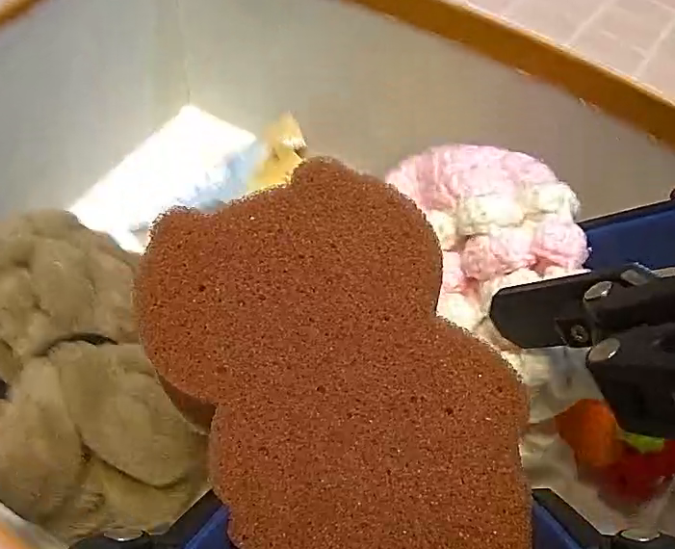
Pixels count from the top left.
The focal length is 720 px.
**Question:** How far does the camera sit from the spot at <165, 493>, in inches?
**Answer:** Its depth is about 8.3in.

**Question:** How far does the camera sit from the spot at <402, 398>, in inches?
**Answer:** Its depth is about 5.7in.

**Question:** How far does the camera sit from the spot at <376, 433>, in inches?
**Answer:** Its depth is about 5.5in.

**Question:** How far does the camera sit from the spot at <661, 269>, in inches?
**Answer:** Its depth is about 7.5in.

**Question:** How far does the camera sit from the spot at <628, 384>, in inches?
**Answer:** Its depth is about 4.9in.

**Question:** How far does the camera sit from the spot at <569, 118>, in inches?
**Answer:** Its depth is about 9.4in.

